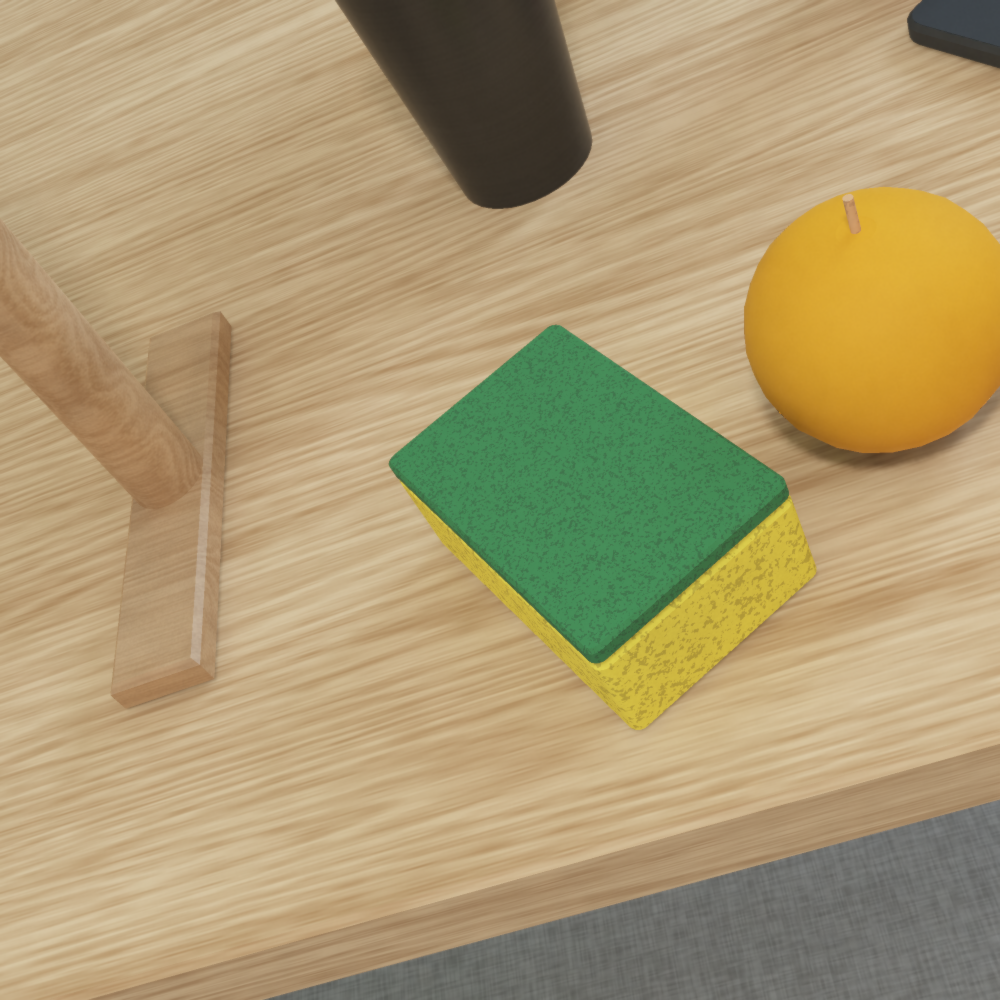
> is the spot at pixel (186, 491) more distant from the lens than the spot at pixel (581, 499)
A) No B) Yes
B)
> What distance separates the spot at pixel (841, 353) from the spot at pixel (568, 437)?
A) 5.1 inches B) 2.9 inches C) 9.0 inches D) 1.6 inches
B)
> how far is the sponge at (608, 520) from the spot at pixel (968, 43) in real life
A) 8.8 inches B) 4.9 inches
A)
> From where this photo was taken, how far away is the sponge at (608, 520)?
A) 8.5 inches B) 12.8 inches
B)
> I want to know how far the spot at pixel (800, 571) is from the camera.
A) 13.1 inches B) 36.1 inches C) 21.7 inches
A)
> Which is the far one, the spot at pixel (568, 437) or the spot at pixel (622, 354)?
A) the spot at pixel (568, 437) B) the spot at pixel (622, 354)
B)
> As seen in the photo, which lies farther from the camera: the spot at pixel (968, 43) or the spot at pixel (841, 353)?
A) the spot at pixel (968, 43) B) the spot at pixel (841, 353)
A)
